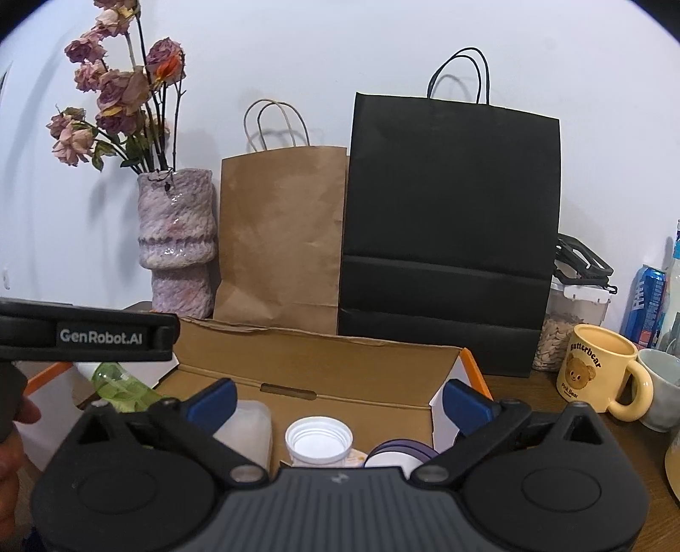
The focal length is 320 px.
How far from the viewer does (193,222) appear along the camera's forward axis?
420mm

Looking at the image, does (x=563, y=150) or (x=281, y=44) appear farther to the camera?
(x=281, y=44)

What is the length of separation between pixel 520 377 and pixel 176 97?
2.422 ft

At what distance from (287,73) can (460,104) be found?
290 mm

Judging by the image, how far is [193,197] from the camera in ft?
1.340

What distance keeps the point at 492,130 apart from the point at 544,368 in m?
0.312

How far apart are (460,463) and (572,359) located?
1.112 ft

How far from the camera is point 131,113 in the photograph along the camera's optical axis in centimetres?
29.0

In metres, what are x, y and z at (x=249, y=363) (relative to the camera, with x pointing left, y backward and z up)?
(0.095, -0.315, -0.059)

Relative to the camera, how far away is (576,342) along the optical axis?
0.290 metres

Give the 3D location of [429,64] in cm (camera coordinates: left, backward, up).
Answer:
(-13.3, -35.9, 36.7)

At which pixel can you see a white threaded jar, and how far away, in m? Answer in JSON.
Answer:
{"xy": [319, 442], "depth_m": 0.181}

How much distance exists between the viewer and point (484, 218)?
1.046 ft

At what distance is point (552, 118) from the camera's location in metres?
0.259

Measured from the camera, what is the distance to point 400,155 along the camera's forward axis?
32.3 centimetres

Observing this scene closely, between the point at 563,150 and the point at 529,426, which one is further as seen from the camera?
the point at 563,150

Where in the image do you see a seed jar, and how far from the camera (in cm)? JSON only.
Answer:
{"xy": [570, 323], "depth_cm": 33.3}

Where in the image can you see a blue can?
[646,306]

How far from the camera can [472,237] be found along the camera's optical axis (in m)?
0.328

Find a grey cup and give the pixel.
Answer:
[663,387]

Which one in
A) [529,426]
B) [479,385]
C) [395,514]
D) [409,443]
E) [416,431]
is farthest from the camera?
[416,431]

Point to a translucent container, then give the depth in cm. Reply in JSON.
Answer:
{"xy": [251, 425], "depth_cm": 20.5}

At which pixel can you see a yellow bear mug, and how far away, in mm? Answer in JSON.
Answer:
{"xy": [599, 374], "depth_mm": 256}
